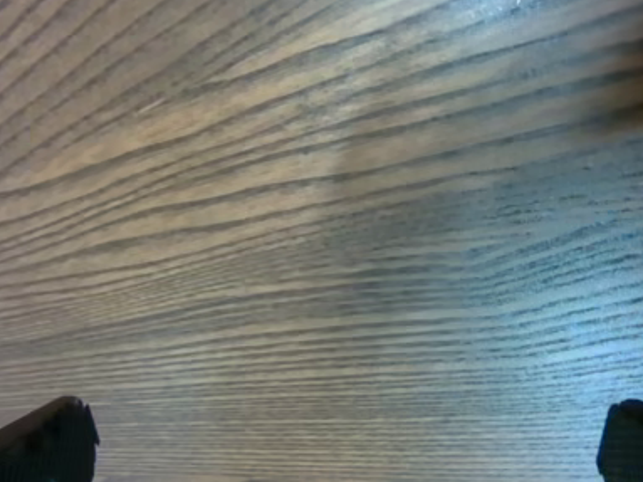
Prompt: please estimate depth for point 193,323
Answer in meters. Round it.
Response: Around 0.22 meters

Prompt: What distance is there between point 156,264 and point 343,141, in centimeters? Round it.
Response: Around 10 centimeters

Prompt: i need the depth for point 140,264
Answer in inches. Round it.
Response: Around 9 inches

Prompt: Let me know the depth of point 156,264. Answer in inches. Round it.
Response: Around 8 inches

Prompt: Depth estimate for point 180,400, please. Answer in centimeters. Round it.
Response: Around 25 centimeters

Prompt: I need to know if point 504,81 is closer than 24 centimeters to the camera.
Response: Yes

